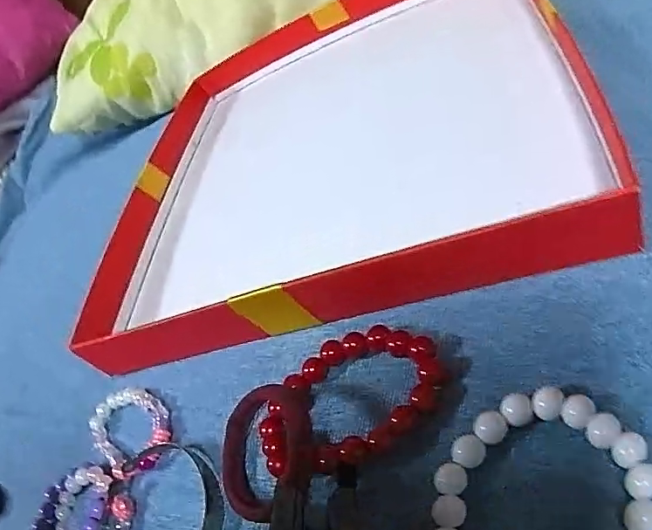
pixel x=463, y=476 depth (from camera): 5 inches
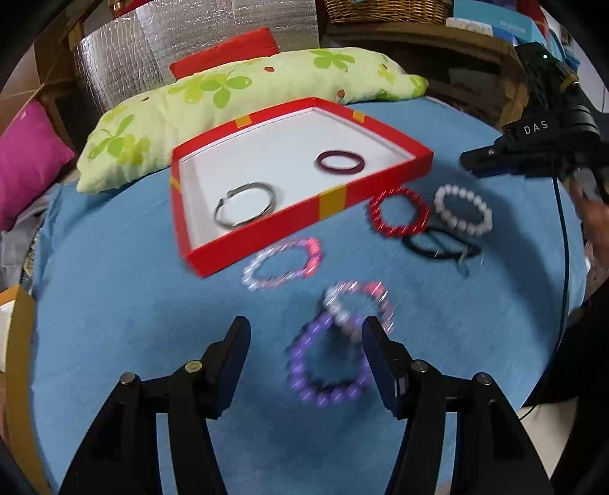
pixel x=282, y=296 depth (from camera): 6 inches
